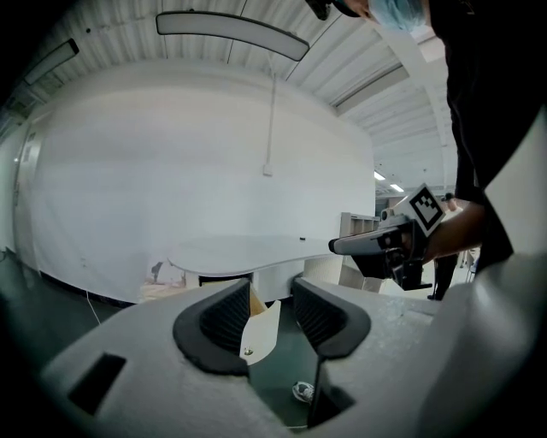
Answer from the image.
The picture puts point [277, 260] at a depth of 578mm.
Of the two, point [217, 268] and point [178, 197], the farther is point [178, 197].
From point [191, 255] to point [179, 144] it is 900mm.
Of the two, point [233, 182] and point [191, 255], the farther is point [233, 182].
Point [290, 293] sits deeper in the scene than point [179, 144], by 450mm.
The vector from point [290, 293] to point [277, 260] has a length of 945mm.
